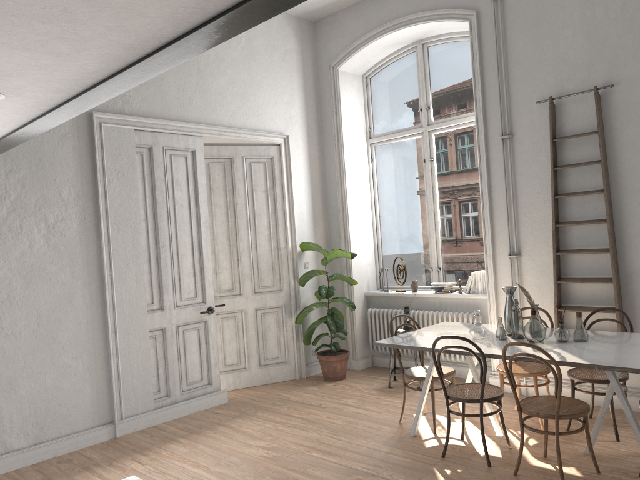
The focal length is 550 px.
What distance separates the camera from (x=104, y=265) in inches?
195

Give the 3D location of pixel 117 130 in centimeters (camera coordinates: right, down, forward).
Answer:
(-188, -105, 514)

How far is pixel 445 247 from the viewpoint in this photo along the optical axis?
6.52 meters

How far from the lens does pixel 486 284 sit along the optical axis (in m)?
5.62

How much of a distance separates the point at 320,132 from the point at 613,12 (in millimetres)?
3496

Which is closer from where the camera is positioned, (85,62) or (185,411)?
(85,62)

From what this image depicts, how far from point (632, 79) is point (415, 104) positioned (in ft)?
8.39

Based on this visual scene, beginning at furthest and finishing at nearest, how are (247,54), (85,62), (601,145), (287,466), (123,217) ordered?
(247,54), (123,217), (601,145), (287,466), (85,62)

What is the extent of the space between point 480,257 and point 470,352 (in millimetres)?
2487

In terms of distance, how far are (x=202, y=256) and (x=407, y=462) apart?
294 centimetres

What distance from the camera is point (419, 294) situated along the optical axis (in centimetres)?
644

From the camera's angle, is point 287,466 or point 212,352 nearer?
point 287,466

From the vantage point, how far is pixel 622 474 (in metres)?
3.57

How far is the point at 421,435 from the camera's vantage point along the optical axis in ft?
14.8

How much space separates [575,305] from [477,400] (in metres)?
1.75

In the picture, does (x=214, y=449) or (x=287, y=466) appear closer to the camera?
(x=287, y=466)

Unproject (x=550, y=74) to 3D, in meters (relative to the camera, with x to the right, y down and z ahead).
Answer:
(2.11, -1.56, 5.07)

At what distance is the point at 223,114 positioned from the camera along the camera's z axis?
19.7 feet

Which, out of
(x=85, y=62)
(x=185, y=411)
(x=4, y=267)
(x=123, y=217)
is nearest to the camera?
(x=85, y=62)

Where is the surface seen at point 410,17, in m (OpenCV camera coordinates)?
(0.99, -2.48, 6.05)

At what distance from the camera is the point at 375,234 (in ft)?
23.5

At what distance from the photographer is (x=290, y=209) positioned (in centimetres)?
664

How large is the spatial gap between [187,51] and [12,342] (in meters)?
3.29
